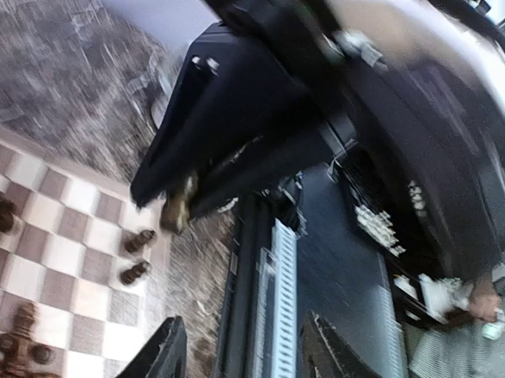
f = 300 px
In order to align with the chessboard at (60, 261), should the arm translate left or right?
Answer: left
Across and up/down, how far is the small dark brown pawn at (43, 356) from where the TCP is pointing in inches?
Answer: left 5.6, down 3.7
In the direction the gripper is pointing, how far off is the small dark brown pawn at (43, 356) in inches?
Answer: 0.9
If the end effector travels 6.9 inches straight along where it's pointed, does it stop short of the chessboard at (60, 261)?
Answer: No
